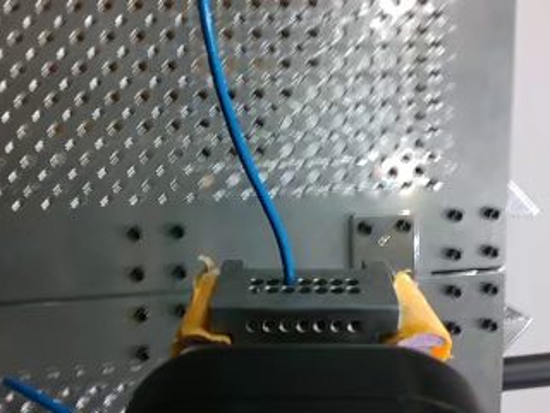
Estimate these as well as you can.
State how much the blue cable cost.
I can't tell the cable's price from a photo.
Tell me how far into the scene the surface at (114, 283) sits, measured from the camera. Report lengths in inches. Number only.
15.0
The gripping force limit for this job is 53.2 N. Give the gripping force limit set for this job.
The gripping force limit is 53.2 N.
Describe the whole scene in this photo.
A grey metal surface fills most of the view, with rows of small holes across its upper part and dark screws near the seams. A blue cable runs down to a dark grey block with holes in it, which has yellow-orange material on both sides. A rounded black shape sits at the bottom edge, and a pale area is visible on the right.
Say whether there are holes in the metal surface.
Yes, there are.
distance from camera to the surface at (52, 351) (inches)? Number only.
15.1
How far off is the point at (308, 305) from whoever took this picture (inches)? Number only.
4.2
